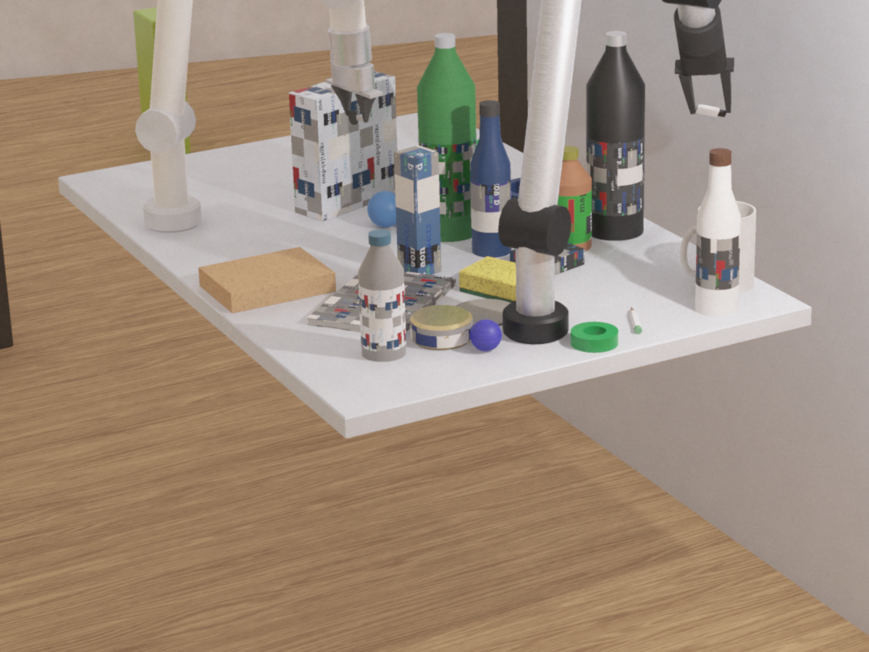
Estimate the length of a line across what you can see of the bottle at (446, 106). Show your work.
Real size ≈ 31.8 cm
Endpoints: (445, 32), (449, 241)
Size in the image = sqrt((449 - 445)^2 + (241 - 32)^2) = 209 px
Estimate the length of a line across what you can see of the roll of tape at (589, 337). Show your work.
Real size ≈ 6.3 cm
Endpoints: (571, 337), (618, 337)
Size in the image = 618 - 571 = 47 px
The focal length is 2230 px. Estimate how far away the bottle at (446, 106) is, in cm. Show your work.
Depth = focal length * real size / size in the image = 2230 * 31.8 / 209 = 339.3 cm
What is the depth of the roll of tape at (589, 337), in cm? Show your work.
Depth = focal length * real size / size in the image = 2230 * 6.3 / 47 = 298.9 cm
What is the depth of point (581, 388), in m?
4.171
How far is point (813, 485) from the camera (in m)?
3.544
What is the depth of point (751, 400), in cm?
365.7
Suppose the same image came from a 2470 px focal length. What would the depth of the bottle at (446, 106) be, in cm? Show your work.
Depth = focal length * real size / size in the image = 2470 * 31.8 / 209 = 375.8 cm
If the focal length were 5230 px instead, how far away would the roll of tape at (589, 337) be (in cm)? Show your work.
Depth = focal length * real size / size in the image = 5230 * 6.3 / 47 = 701.0 cm
